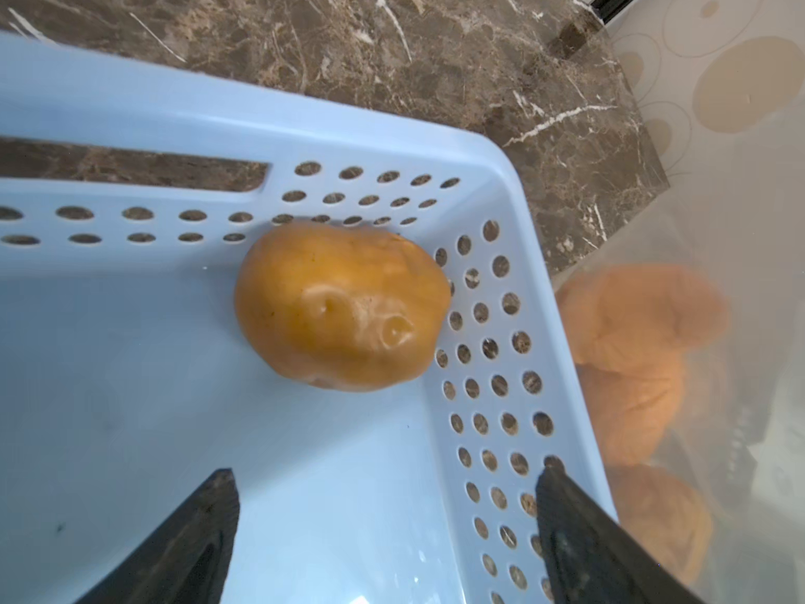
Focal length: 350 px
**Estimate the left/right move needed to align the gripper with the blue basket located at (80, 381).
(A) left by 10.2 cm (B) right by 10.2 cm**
(A) left by 10.2 cm

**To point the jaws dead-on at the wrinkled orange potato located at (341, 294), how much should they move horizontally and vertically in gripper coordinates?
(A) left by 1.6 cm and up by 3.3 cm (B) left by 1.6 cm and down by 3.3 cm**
(A) left by 1.6 cm and up by 3.3 cm

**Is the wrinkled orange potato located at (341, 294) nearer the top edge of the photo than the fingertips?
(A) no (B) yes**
(B) yes

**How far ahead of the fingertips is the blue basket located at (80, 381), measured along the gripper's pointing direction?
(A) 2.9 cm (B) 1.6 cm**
(A) 2.9 cm

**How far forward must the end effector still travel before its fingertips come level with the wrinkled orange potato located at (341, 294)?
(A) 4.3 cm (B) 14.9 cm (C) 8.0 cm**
(A) 4.3 cm

